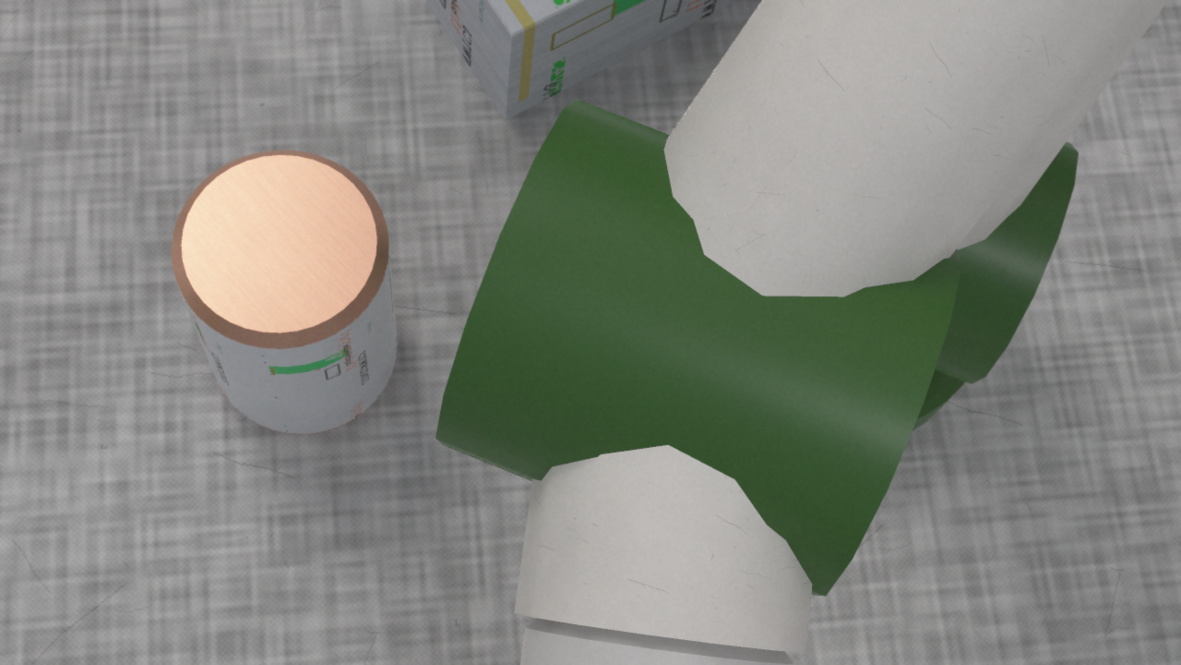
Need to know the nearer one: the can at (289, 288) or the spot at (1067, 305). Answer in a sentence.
Between the can at (289, 288) and the spot at (1067, 305), the one more in the foreground is the can at (289, 288).
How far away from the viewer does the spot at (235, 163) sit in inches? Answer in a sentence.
The estimated depth of the spot at (235, 163) from the camera is 22.2in.
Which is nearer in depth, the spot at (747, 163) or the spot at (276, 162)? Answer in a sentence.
The spot at (747, 163) and the spot at (276, 162) differ in depth, and the closer of them is the spot at (747, 163).
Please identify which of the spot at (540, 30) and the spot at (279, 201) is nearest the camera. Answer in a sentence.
Of the two, the spot at (540, 30) and the spot at (279, 201), the one nearest the camera is the spot at (279, 201).
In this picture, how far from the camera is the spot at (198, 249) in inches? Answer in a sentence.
Seen from the camera, the spot at (198, 249) lies at a depth of 21.7in.
